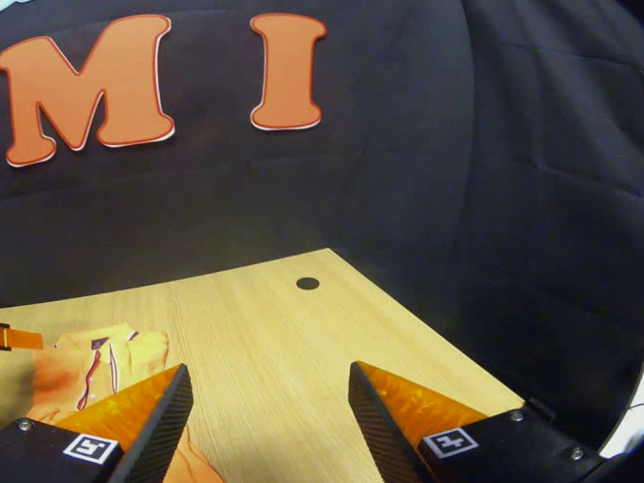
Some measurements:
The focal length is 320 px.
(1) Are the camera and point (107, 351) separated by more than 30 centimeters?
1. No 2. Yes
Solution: 2.
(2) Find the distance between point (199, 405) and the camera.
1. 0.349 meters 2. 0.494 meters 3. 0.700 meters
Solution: 1.
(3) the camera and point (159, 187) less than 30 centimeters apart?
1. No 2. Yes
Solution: 1.
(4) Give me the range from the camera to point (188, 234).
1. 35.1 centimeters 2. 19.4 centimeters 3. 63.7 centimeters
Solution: 3.
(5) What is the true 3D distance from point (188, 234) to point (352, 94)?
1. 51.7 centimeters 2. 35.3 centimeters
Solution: 1.
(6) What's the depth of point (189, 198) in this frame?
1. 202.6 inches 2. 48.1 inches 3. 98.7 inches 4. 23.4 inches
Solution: 4.
